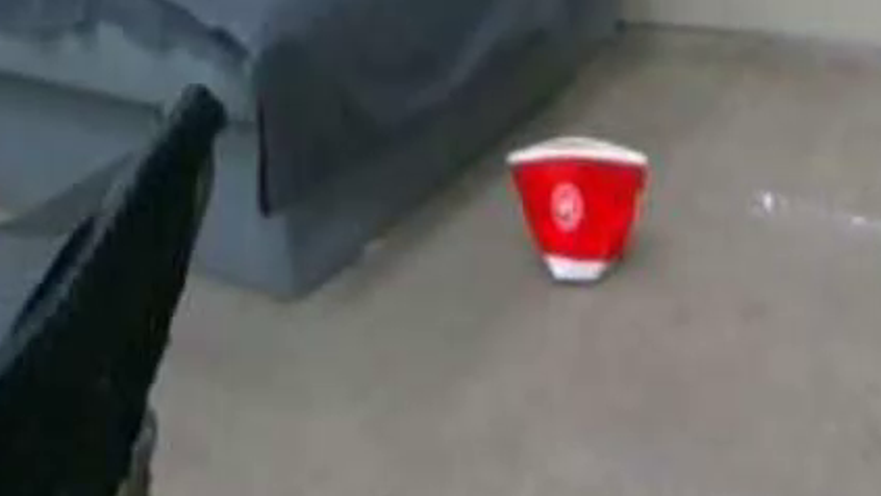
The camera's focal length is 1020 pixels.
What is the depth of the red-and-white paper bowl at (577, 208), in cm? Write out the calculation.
Actual size ~ 12.4 cm
Opposite edges: (530, 224), (642, 187)
Apparent size = sqrt((642 - 530)**2 + (224 - 187)**2) = 118 px
Depth = focal length * actual size / apparent size = 1020 * 12.4 / 118 = 107.2 cm
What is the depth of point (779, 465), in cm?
82.5
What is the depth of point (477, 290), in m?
1.10
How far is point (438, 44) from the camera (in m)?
1.20
